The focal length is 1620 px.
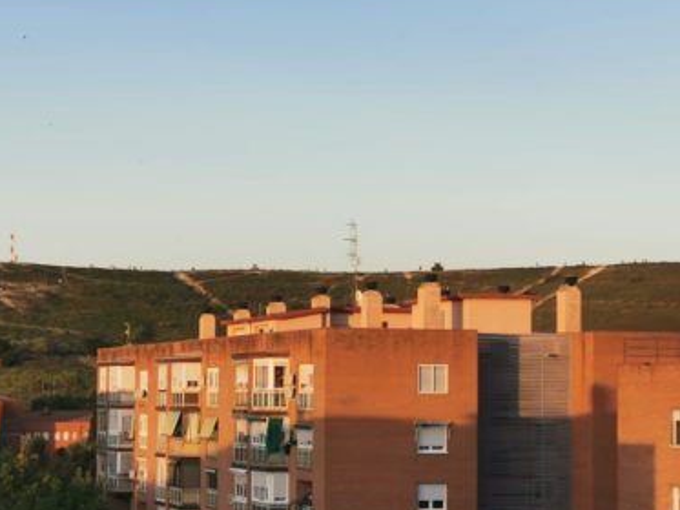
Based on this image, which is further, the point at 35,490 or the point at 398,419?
the point at 35,490

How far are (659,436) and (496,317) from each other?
13.4m

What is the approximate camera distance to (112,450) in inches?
2926

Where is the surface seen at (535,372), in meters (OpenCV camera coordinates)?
(6.64, 4.01, 55.53)

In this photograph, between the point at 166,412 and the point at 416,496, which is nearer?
the point at 416,496

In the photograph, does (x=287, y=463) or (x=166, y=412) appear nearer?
(x=287, y=463)

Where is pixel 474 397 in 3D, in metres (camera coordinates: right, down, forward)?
(4.42, 4.69, 53.32)

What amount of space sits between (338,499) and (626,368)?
32.9 feet

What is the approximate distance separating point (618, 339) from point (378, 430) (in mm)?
9199

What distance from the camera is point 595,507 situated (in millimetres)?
53306

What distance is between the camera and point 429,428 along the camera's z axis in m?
52.8

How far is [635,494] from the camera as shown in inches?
1894

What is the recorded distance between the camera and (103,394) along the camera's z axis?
7644cm

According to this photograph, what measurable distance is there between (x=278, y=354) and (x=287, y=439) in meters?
3.05

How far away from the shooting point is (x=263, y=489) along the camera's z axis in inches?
2230

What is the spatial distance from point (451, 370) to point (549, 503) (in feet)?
19.8

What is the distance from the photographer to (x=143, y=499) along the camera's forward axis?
230ft

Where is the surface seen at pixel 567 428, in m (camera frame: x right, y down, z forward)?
(7.66, 5.86, 54.91)

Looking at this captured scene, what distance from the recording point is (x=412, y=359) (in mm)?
53064

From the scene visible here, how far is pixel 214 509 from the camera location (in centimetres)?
6251

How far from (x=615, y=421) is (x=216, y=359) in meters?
16.8
